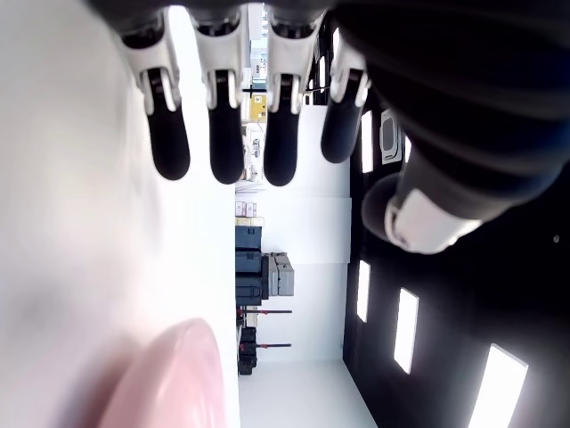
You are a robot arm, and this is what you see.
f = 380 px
the spot at pixel (372,344) compared to the spot at pixel (323,213), nearer ... the spot at pixel (372,344)
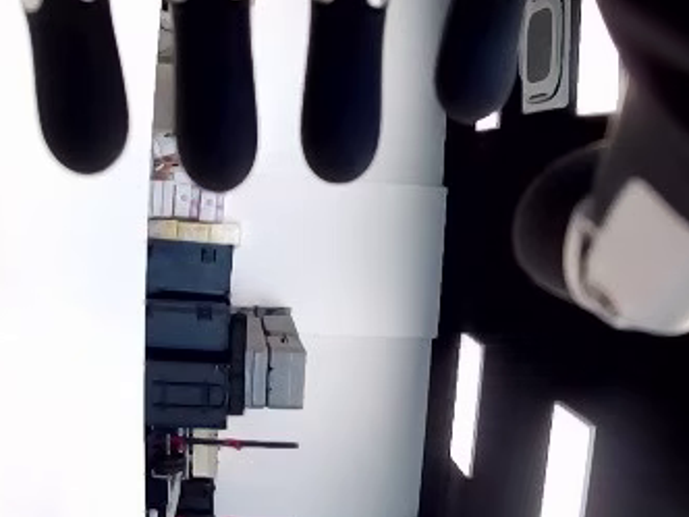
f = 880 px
the spot at pixel (463,470) compared to the spot at pixel (563,491), nearer ... the spot at pixel (563,491)
